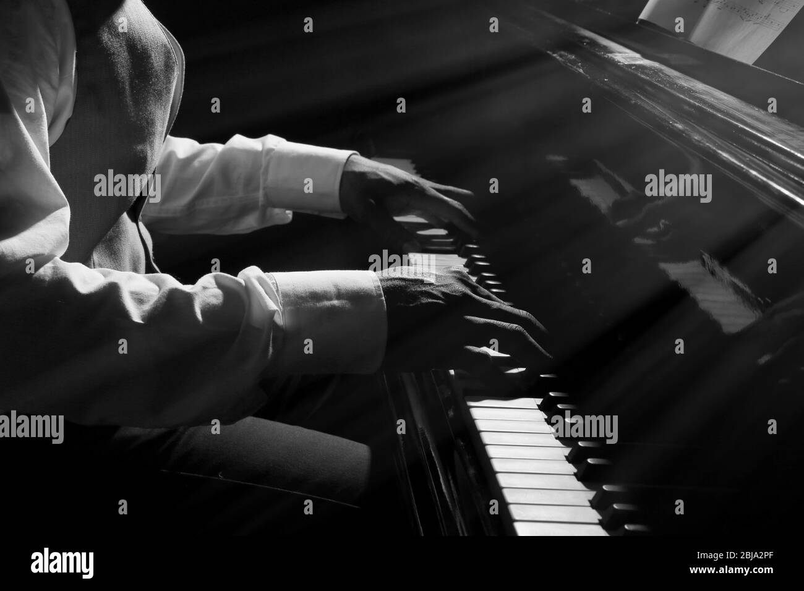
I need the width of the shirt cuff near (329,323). 0.12 m
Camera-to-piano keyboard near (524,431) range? 1.34 m
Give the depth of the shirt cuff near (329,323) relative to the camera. 1.27 m
